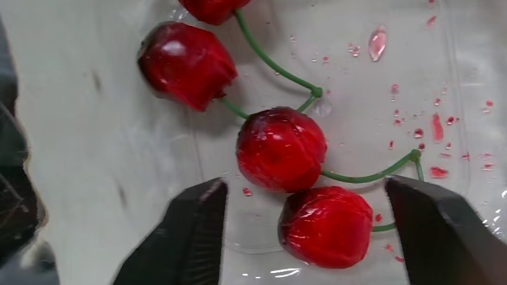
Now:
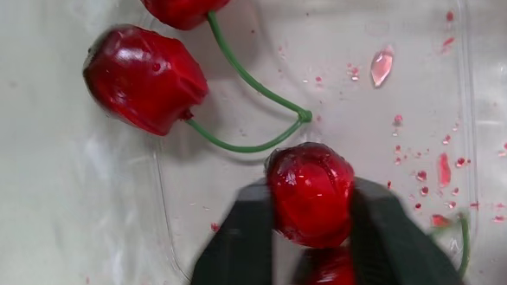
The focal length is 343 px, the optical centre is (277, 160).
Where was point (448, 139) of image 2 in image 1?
[439, 101]
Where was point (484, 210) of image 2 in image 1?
[475, 160]
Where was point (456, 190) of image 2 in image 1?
[449, 144]
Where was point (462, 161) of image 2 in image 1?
[452, 119]
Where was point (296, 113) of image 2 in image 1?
[309, 90]
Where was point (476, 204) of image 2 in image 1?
[467, 156]
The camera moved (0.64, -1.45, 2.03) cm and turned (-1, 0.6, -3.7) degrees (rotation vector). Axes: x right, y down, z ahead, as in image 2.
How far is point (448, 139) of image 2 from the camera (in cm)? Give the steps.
Same point in image 1: (439, 101)
Lens distortion: small
With the camera's turn undone = (439, 101) rotated by (1, -0.6, 3.7) degrees = (439, 106)
Shift in y = 106 - 139 = -33 px
Pixels from centre = 106 - 160 = -54 px
Depth = (focal length × move down - pixels from centre × move ahead) / shift = (343 × (-1.45) - (-54) × 2.03) / (-33) = (-497.35 - (-109.62)) / (-33) = -387.73 / (-33) = 11.7 cm
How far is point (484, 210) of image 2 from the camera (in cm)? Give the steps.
Same point in image 1: (475, 160)
Lens distortion: small
With the camera's turn undone = (475, 160) rotated by (1, -0.6, 3.7) degrees = (470, 167)
Shift in y = 167 - 210 = -43 px
Pixels from centre = 167 - 160 = 7 px
Depth = (focal length × move down - pixels from centre × move ahead) / shift = (343 × (-1.45) - 7 × 2.03) / (-43) = (-497.35 - 14.21) / (-43) = -511.56 / (-43) = 11.9 cm
